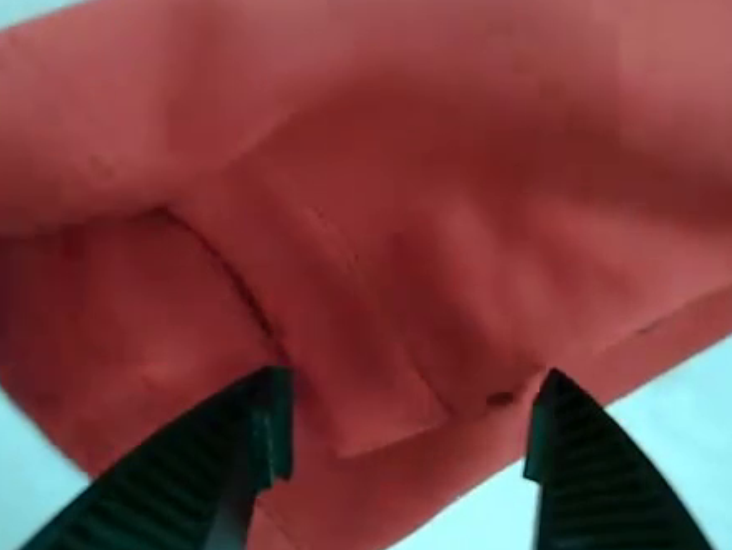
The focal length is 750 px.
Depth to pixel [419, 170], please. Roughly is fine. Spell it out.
Five inches
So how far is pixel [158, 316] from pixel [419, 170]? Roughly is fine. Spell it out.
Two inches
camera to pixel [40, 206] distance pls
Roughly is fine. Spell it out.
Five inches
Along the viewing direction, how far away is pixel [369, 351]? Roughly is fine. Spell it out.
Six inches
